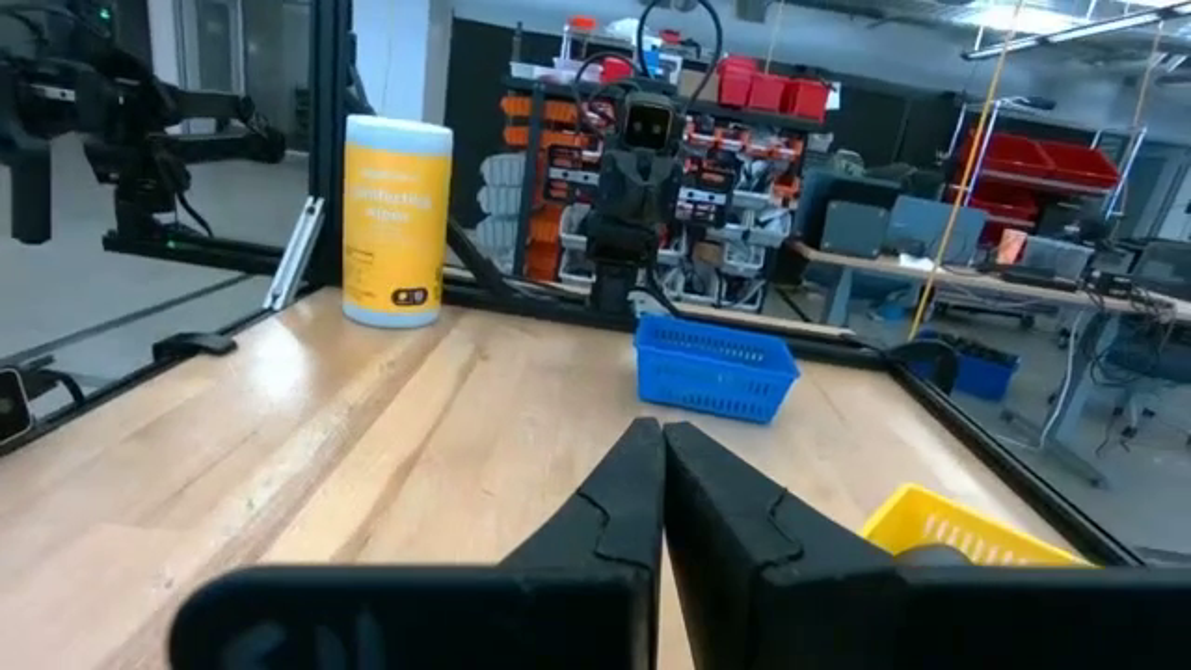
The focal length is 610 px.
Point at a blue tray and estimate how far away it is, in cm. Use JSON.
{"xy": [717, 371], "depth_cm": 53.3}
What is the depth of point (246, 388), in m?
0.476
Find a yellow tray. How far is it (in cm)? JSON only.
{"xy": [920, 520], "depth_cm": 36.3}
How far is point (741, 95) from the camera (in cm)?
195.6
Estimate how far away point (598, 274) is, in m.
0.748
